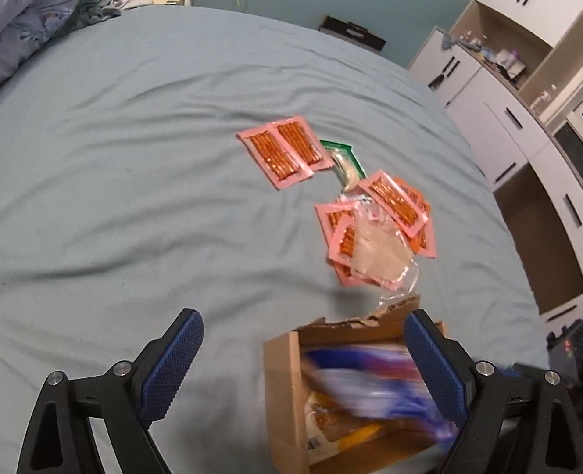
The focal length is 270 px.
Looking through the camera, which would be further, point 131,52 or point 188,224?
point 131,52

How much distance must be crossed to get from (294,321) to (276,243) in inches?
3.34

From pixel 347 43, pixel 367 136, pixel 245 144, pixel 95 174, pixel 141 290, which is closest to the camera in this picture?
pixel 141 290

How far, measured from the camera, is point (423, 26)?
1275 mm

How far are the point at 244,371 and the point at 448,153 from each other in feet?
2.112

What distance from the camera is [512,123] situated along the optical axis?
0.863m

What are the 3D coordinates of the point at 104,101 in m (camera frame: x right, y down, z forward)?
(-0.287, -0.203, 0.300)

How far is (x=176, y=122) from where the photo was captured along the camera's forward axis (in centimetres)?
32.5

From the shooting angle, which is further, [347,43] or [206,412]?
[347,43]

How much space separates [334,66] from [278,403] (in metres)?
0.711

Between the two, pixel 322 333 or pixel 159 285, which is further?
pixel 159 285

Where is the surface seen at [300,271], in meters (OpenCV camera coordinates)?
(0.010, 0.037, 0.285)

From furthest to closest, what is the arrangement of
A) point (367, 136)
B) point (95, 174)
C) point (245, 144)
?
point (367, 136) → point (245, 144) → point (95, 174)

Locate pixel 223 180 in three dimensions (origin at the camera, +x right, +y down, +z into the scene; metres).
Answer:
(-0.081, -0.066, 0.307)

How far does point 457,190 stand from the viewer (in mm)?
490

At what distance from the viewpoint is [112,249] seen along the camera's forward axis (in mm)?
223

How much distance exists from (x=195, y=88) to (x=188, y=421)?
0.447 metres

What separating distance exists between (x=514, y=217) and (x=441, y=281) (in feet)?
4.071

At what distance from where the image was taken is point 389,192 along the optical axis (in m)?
0.389

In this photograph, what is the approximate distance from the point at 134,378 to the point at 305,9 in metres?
1.859

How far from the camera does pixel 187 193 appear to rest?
281mm

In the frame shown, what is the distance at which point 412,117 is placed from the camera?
0.589 meters

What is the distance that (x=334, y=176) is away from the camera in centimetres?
37.5
